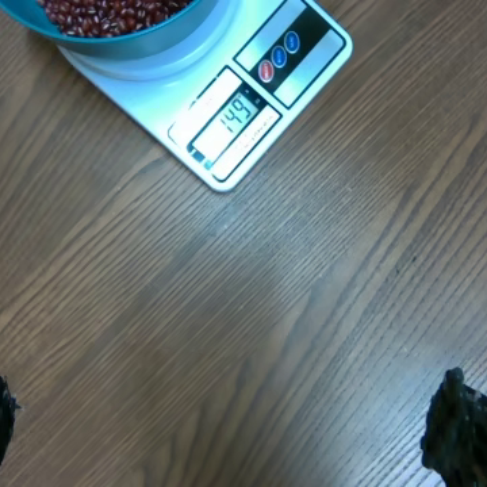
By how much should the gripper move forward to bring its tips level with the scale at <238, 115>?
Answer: 260mm
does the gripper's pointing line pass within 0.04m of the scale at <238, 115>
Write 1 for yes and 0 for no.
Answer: 1
